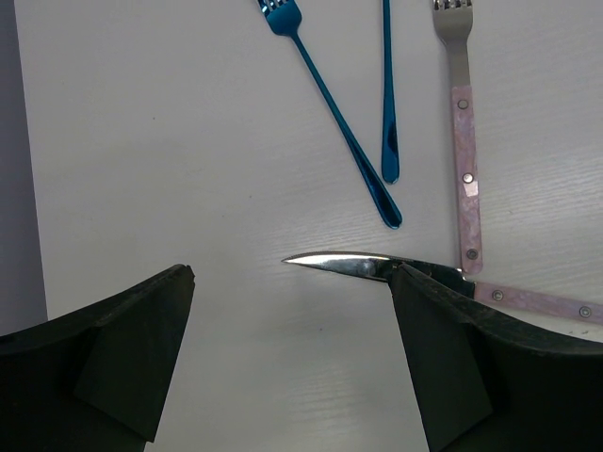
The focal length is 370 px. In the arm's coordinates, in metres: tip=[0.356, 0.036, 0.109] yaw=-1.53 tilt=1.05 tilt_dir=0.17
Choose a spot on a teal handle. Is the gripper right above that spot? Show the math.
Teal handle: at (390, 214)
Going straight down, the gripper lands at: (328, 277)
Offset right in the image ~ 0.042 m
Offset up in the image ~ 0.039 m
Image right, in the arm's axes = (cos(yaw), sin(yaw)) = (cos(-1.53), sin(-1.53)) = (0.041, -0.999)
Image up, in the arm's axes = (-sin(yaw), cos(yaw)) = (0.999, 0.041)
Move = offset right * image right + offset up * image up = 0.042 * (0.041, -0.999) + 0.039 * (0.999, 0.041) = (0.041, -0.040) m
Goal = tip + move = (0.356, 0.036) + (0.041, -0.040) = (0.397, -0.004) m
Length of the move = sqrt(0.041**2 + (-0.040)**2) = 0.057 m
Lined up (within 0.02 m)? 0.057 >= 0.02, so no
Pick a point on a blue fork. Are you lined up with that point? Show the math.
Blue fork: at (285, 25)
Going straight down, the gripper lands at: (328, 277)
Offset right in the image ~ -0.024 m
Offset up in the image ~ 0.176 m
Image right, in the arm's axes = (cos(yaw), sin(yaw)) = (cos(-1.53), sin(-1.53)) = (0.041, -0.999)
Image up, in the arm's axes = (-sin(yaw), cos(yaw)) = (0.999, 0.041)
Move = offset right * image right + offset up * image up = -0.024 * (0.041, -0.999) + 0.176 * (0.999, 0.041) = (0.175, 0.031) m
Goal = tip + move = (0.356, 0.036) + (0.175, 0.031) = (0.531, 0.067) m
Length of the move = sqrt(0.175**2 + 0.031**2) = 0.178 m
Lined up (within 0.02 m)? 0.178 >= 0.02, so no
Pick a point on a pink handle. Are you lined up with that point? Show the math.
Pink handle: at (467, 192)
Going straight down, the gripper lands at: (328, 277)
Offset right in the image ~ 0.088 m
Offset up in the image ~ 0.049 m
Image right, in the arm's axes = (cos(yaw), sin(yaw)) = (cos(-1.53), sin(-1.53)) = (0.041, -0.999)
Image up, in the arm's axes = (-sin(yaw), cos(yaw)) = (0.999, 0.041)
Move = offset right * image right + offset up * image up = 0.088 * (0.041, -0.999) + 0.049 * (0.999, 0.041) = (0.053, -0.086) m
Goal = tip + move = (0.356, 0.036) + (0.053, -0.086) = (0.409, -0.050) m
Length of the move = sqrt(0.053**2 + (-0.086)**2) = 0.101 m
Lined up (within 0.02 m)? 0.101 >= 0.02, so no
